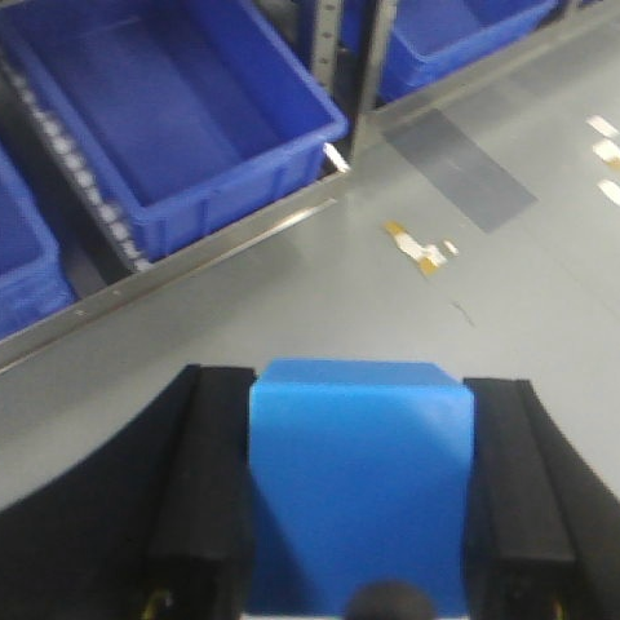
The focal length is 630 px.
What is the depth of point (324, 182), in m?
1.129
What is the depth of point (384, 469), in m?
0.119
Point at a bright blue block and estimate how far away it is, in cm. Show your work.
Pixel: (362, 491)
Edge pixels: (360, 588), (363, 361)
Size in pixels = √((363 - 360)² + (588 - 361)²) = 227 px
Physical size ≈ 4.2 cm
Depth = focal length · physical size / size in pixels = 630 · 4.2 / 227 = 11.7 cm
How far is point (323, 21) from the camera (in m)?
1.033
